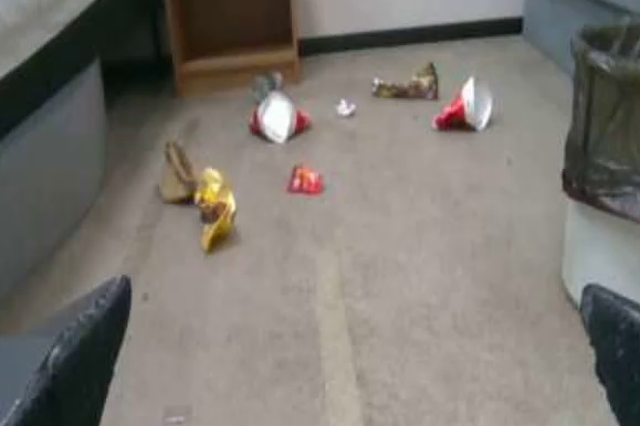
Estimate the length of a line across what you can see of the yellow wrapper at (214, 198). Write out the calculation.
Actual size: about 13.2 cm
Edge pixels: (210, 168), (220, 239)
Size in the image = sqrt((220 - 210)^2 + (239 - 168)^2) = 72 px
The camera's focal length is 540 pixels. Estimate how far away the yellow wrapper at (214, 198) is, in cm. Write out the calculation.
Distance from the camera = focal length * actual size / size in the image = 540 * 13.2 / 72 = 99.0 cm
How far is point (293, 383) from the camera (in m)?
0.65
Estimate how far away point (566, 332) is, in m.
0.67
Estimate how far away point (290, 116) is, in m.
1.28
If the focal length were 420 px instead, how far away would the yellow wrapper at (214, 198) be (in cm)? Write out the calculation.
Distance from the camera = focal length * actual size / size in the image = 420 * 13.2 / 72 = 77.0 cm
